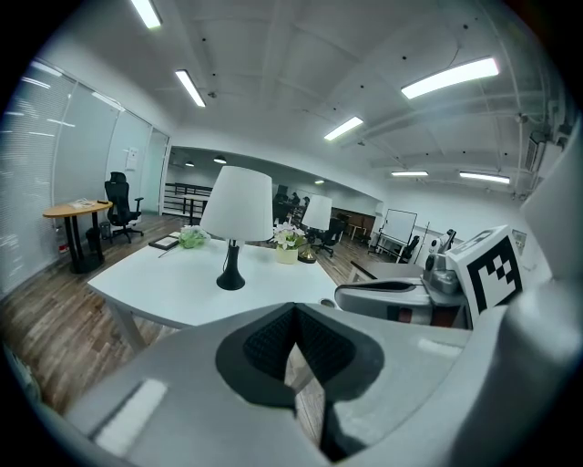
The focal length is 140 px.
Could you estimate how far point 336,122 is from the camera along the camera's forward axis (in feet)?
9.130

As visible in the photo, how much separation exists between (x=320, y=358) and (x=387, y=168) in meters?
6.009

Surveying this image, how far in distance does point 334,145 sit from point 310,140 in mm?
811

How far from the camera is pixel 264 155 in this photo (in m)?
3.483

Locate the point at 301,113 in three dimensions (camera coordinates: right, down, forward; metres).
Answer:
(0.199, -2.997, 2.728)

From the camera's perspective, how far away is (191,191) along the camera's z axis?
12.394ft

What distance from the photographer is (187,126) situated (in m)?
2.556

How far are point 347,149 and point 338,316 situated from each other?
4.915m

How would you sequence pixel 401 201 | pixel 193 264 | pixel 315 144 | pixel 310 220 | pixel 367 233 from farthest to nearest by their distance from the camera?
1. pixel 367 233
2. pixel 401 201
3. pixel 315 144
4. pixel 310 220
5. pixel 193 264

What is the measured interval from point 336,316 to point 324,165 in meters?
4.531

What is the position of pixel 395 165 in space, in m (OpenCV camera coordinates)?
(3.352, -2.279, 3.589)

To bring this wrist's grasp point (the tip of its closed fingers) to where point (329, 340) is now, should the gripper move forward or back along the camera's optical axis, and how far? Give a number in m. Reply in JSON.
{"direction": "back", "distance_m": 0.044}

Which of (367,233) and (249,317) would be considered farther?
(367,233)

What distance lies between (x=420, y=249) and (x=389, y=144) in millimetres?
3401

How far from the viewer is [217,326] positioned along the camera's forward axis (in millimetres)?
64

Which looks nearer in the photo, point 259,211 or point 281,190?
point 259,211

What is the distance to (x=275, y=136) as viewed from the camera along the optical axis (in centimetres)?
329.1

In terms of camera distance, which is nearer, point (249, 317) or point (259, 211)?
point (249, 317)

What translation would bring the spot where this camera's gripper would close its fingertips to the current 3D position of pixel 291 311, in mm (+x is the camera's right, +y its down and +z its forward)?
(-9, 5, -12)

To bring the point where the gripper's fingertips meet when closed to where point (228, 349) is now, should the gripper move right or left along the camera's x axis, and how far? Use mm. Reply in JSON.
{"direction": "left", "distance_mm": 36}

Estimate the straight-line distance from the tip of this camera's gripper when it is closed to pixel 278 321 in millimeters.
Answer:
33

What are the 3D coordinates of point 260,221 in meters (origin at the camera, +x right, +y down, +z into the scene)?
(-0.080, -0.035, 0.336)

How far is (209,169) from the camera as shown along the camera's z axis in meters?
3.887

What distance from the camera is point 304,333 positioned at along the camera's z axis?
89 mm

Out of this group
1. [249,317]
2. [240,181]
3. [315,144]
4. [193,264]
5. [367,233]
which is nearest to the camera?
[249,317]

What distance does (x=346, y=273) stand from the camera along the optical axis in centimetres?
257.7

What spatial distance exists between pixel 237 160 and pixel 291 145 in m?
1.821
